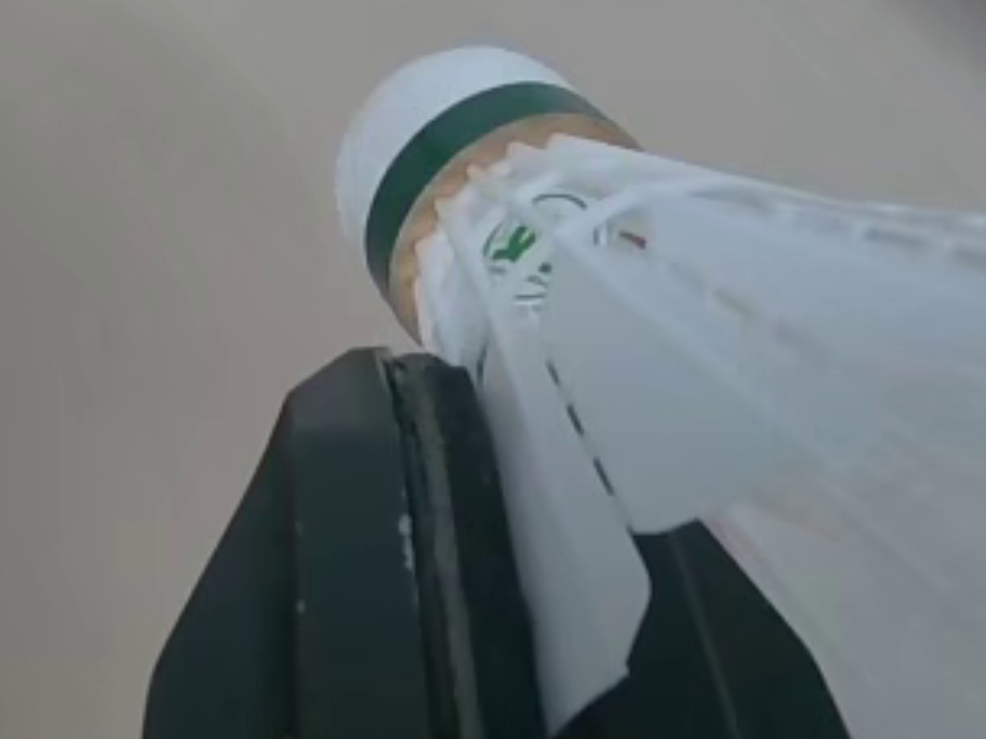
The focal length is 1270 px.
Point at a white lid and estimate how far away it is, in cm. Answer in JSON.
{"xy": [420, 92], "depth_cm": 11.8}
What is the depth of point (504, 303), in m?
0.086
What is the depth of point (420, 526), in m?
0.067
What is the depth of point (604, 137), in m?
0.106
